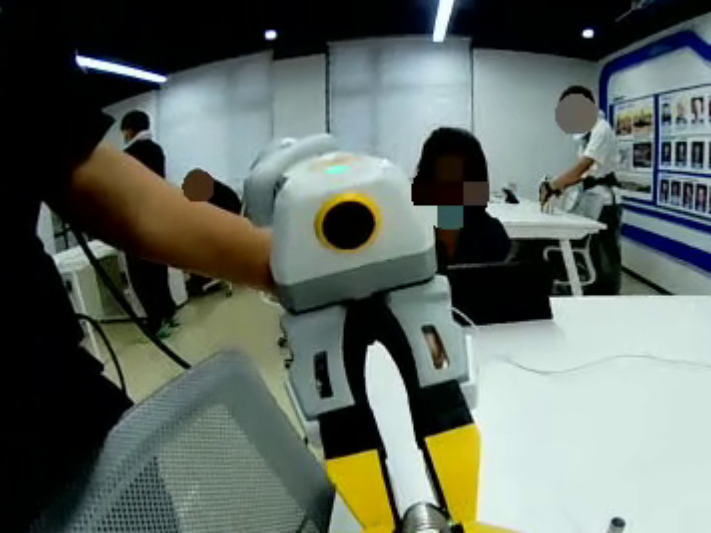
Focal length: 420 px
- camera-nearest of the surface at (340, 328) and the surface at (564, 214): The surface at (340, 328).
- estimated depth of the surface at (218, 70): 4.72 meters.
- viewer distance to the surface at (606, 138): 2.36 meters.
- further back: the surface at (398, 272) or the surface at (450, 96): The surface at (450, 96).
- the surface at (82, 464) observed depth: 0.20 meters.
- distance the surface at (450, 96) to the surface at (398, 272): 4.83 meters.
